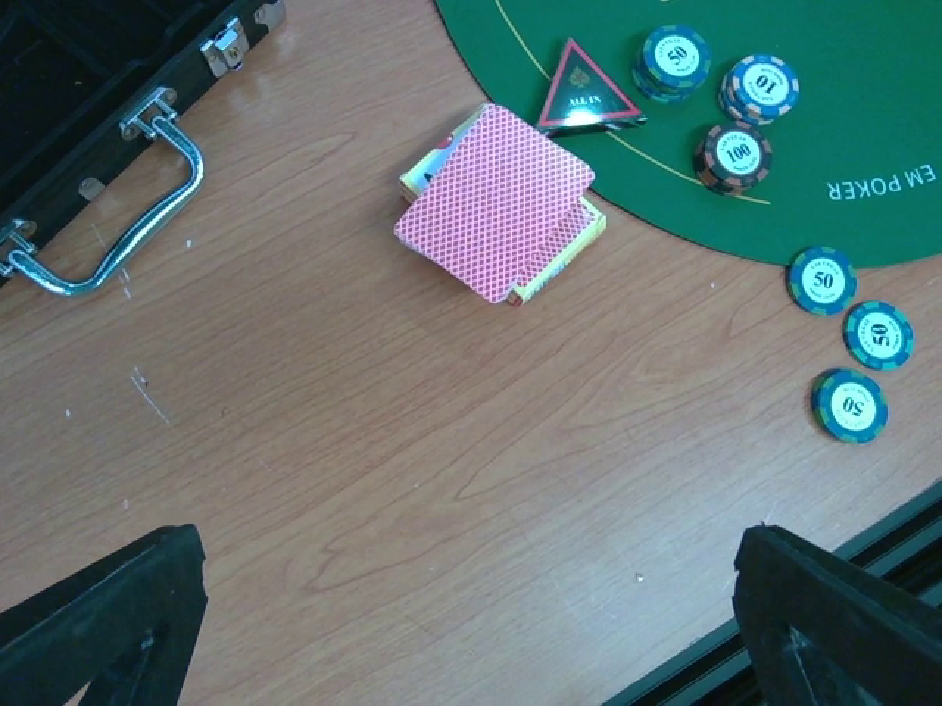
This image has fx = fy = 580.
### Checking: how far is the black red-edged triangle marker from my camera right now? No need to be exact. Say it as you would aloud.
thirty-two centimetres

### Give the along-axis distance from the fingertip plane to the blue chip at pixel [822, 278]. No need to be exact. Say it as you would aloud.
twenty-four centimetres

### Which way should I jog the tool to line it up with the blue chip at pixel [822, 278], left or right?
right

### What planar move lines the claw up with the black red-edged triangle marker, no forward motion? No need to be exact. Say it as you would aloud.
six centimetres to the right and seven centimetres up

